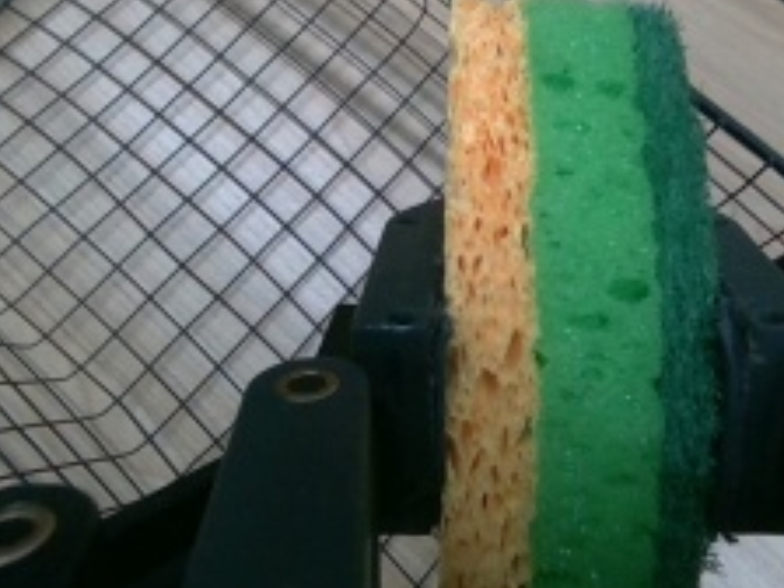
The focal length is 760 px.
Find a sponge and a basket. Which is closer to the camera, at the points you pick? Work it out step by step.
Sponge: pixel (579, 285), depth ~ 7.8 cm
Basket: pixel (75, 208), depth ~ 21.3 cm
Compare the depths: 7.8 < 21.3
Answer: sponge
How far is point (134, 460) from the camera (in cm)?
19.3
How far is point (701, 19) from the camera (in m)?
0.244
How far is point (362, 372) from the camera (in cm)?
7.5
